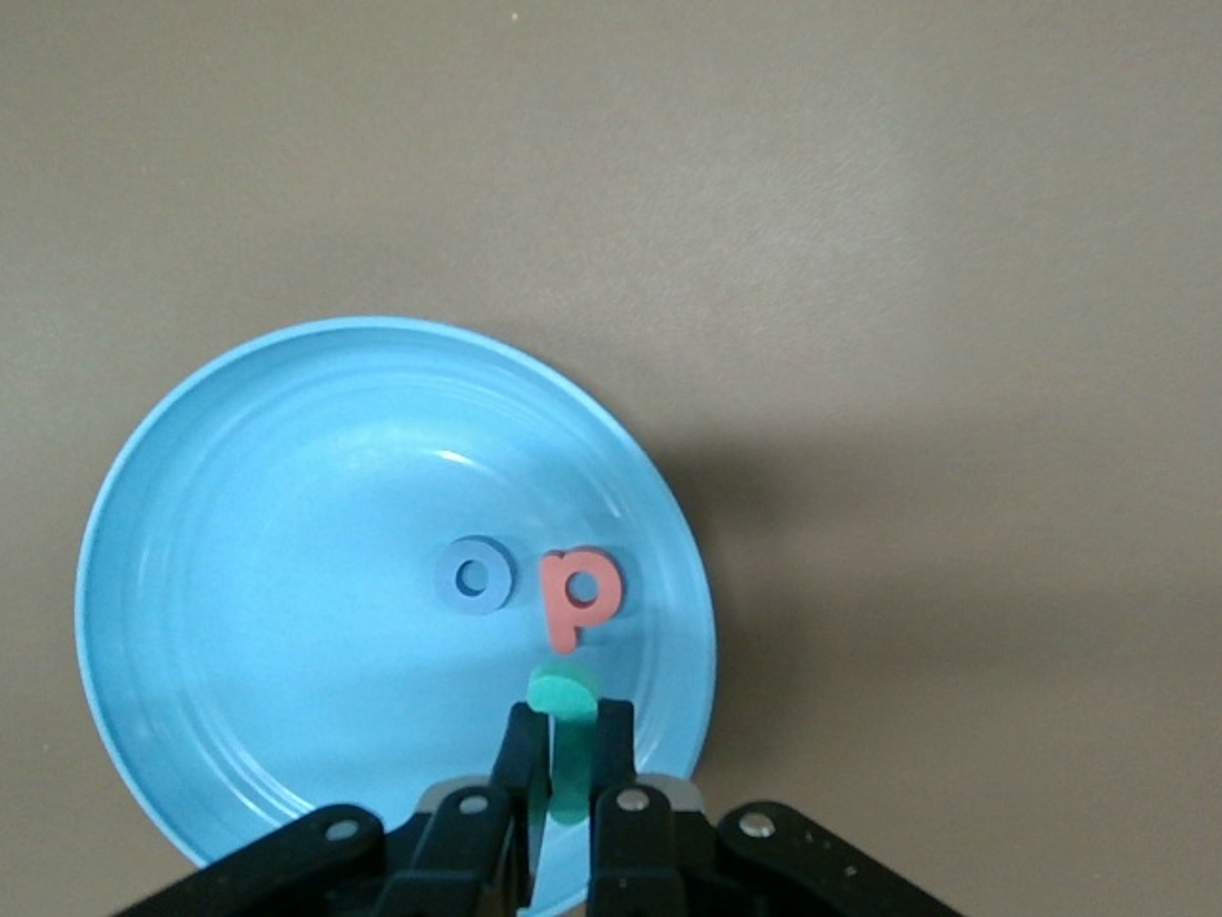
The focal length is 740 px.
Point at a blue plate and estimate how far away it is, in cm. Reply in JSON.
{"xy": [281, 667], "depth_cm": 24.5}
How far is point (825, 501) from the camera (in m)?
0.230
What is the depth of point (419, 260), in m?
0.230
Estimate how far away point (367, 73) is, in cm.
22.3
